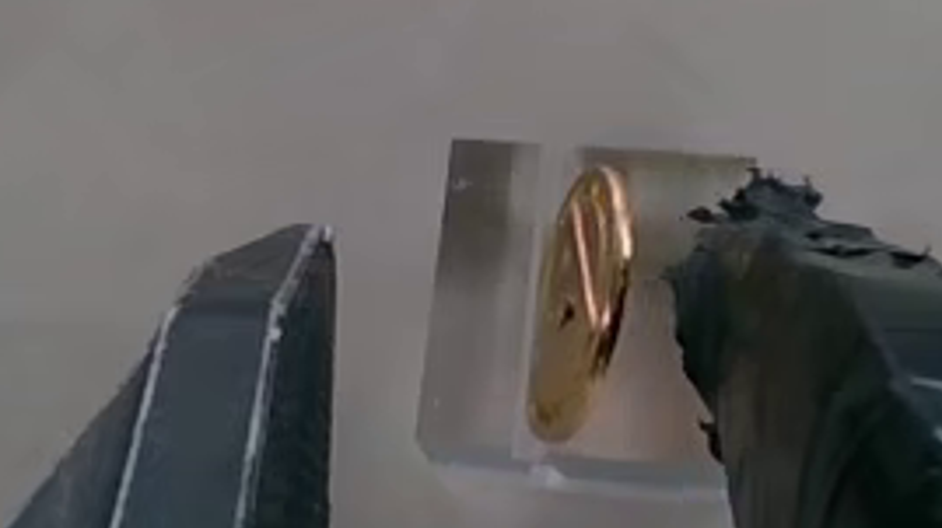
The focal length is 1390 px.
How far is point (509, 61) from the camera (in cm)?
14.7
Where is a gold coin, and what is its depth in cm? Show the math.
Pixel: (583, 298)
Endpoints: (553, 442), (609, 165)
Size in the image = √((609 − 553)² + (442 − 165)²) = 283 px
Actual size ≈ 2.3 cm
Distance from the camera = focal length × actual size / size in the image = 1390 × 2.3 / 283 = 11.3 cm
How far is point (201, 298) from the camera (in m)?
0.080
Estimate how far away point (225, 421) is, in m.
0.070
